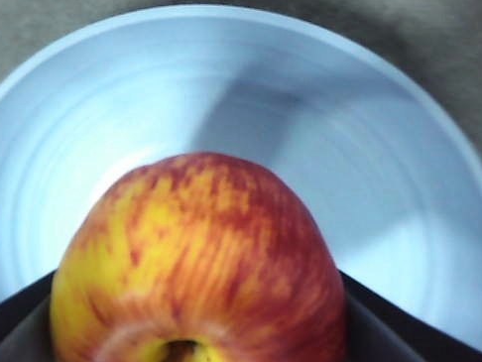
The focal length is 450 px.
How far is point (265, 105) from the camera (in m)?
0.16
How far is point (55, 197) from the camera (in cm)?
18.5
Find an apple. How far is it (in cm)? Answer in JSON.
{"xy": [197, 280], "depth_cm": 7.9}
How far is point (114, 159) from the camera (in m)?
0.17
